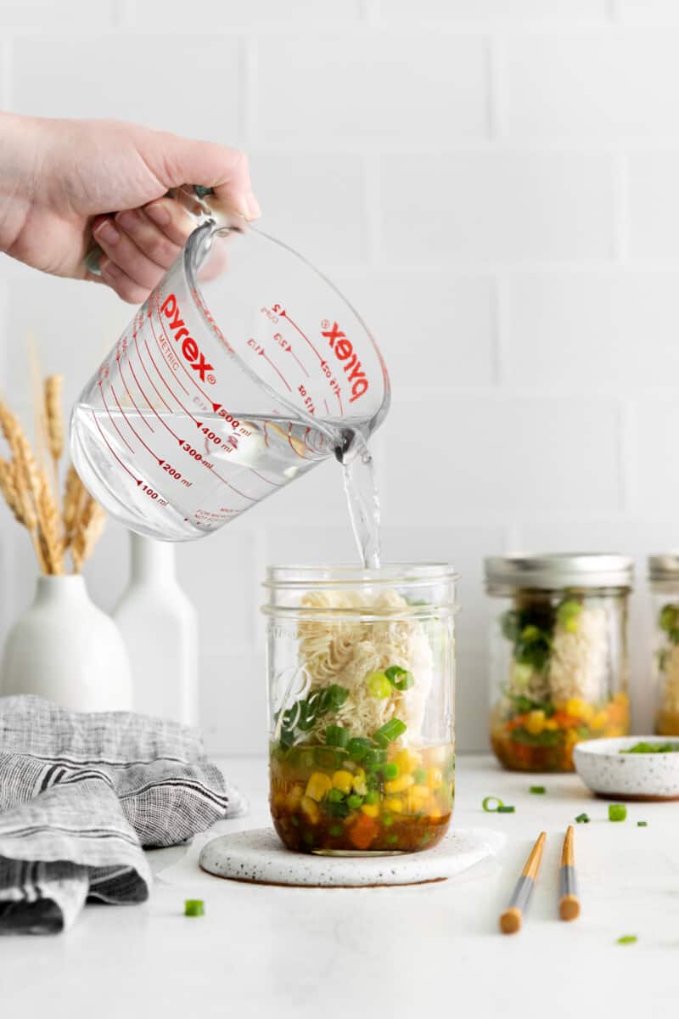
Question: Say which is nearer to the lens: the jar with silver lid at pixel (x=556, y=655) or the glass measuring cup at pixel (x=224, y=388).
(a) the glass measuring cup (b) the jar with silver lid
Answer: a

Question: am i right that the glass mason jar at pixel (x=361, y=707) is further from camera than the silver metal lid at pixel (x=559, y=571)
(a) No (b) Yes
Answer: a

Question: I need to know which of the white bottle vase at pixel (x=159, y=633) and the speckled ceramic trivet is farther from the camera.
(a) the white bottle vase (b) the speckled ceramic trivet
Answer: a

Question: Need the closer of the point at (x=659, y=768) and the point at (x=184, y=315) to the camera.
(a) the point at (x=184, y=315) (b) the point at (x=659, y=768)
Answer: a

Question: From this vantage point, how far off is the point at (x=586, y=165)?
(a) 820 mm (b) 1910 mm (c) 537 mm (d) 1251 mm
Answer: d

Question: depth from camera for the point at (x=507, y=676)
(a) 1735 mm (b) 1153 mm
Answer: b

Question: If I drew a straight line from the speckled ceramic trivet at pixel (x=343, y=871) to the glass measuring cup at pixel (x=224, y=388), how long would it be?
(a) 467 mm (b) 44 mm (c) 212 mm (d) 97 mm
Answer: c

